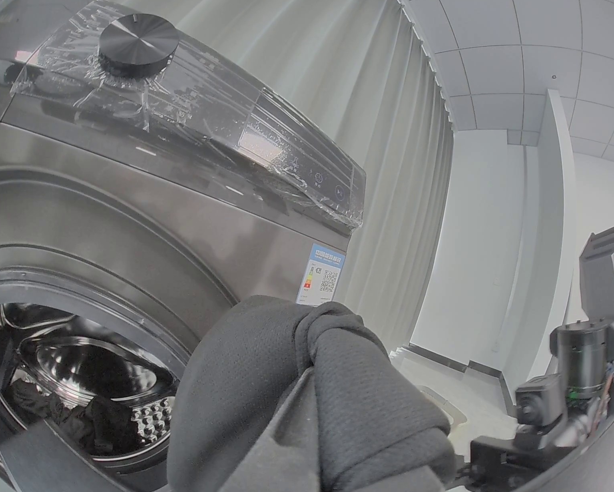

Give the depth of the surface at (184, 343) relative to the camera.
163 millimetres

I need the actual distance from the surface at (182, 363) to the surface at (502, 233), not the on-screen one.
2724 millimetres

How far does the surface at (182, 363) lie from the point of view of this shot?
157 millimetres

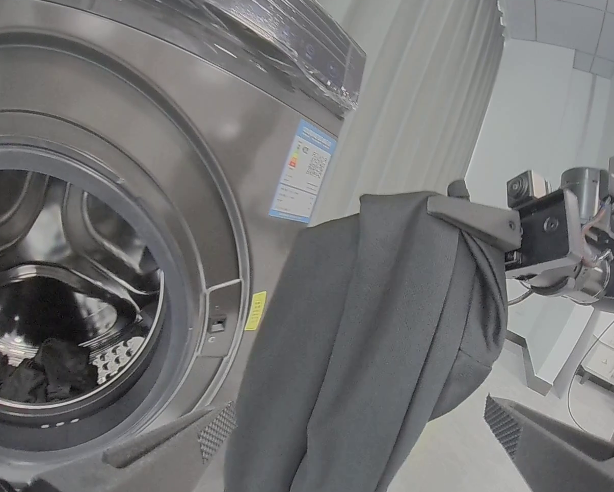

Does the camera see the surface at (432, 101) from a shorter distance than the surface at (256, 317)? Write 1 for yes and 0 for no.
0

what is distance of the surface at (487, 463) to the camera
584 millimetres

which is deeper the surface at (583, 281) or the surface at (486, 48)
the surface at (486, 48)

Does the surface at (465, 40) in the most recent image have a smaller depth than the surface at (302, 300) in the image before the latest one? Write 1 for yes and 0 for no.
0

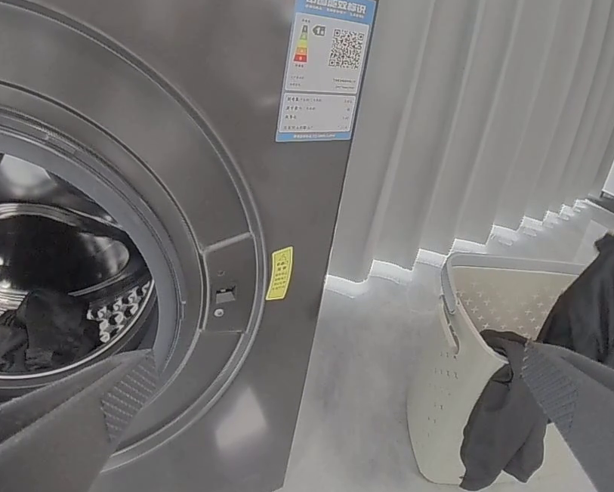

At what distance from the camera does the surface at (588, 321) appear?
443 millimetres

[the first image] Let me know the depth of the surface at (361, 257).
1052 millimetres

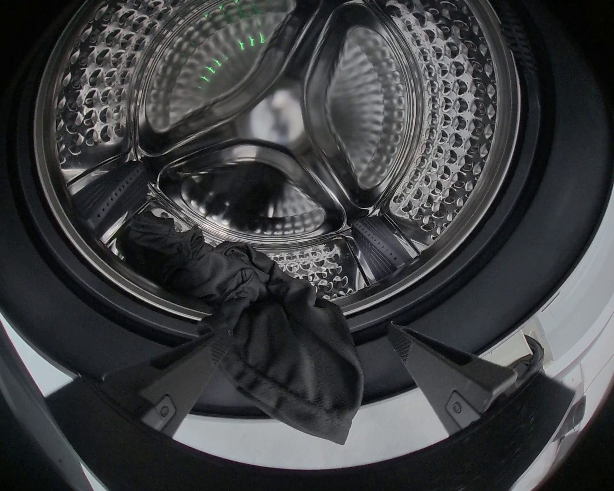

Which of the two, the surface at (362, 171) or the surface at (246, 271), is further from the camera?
the surface at (362, 171)

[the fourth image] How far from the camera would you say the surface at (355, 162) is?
271 millimetres

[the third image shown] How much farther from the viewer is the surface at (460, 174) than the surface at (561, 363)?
1038 millimetres

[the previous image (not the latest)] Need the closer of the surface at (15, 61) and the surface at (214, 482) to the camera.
the surface at (15, 61)

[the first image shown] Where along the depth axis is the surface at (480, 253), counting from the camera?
1810 millimetres

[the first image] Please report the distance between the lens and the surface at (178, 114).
120 millimetres

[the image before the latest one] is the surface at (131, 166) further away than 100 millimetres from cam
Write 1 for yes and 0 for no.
1

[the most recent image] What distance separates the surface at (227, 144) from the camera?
206 millimetres

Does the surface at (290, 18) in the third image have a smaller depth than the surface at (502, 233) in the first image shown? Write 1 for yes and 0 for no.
1

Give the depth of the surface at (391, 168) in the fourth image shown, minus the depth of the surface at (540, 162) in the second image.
-1452 millimetres

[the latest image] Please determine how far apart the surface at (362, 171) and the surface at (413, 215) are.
123 millimetres

